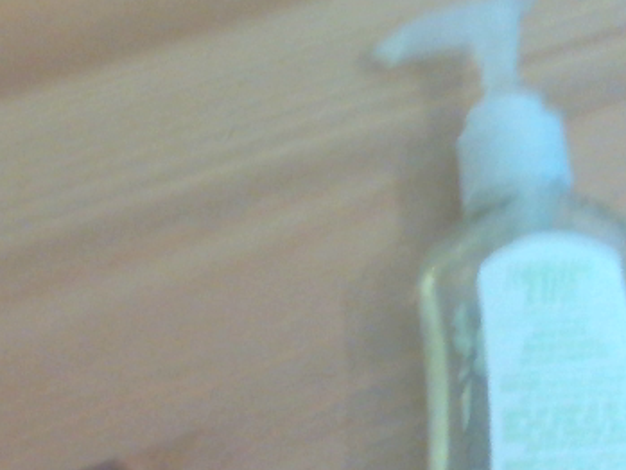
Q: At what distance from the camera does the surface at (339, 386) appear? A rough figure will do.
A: 28 cm
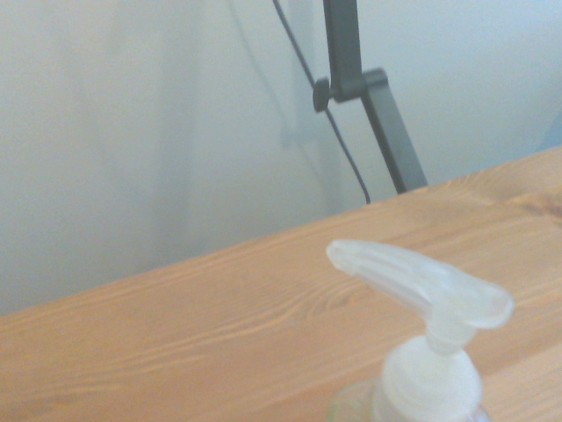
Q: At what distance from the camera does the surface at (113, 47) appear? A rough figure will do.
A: 30 cm
